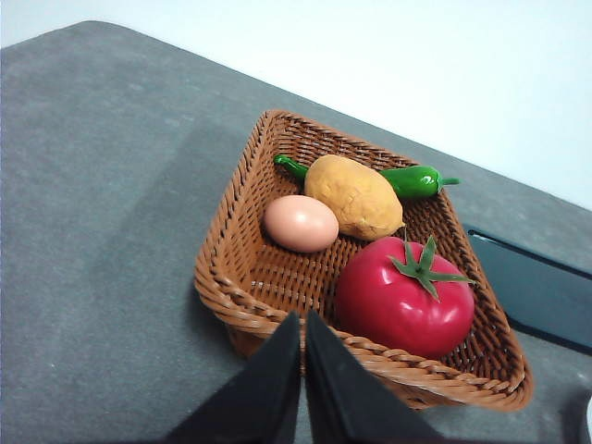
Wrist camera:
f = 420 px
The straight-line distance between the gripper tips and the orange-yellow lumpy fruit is 23.2 centimeters.
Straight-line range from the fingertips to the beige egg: 19.0 centimeters.
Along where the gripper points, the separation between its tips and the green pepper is 28.6 centimeters.
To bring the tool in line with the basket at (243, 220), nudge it left.
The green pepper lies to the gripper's right.
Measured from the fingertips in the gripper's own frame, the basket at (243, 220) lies 3.9 centimeters left, 2.3 centimeters down and 15.0 centimeters forward.
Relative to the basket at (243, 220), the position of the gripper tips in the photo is lower.
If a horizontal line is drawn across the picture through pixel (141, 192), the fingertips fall below it.
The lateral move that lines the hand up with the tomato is 5.6 centimeters right.
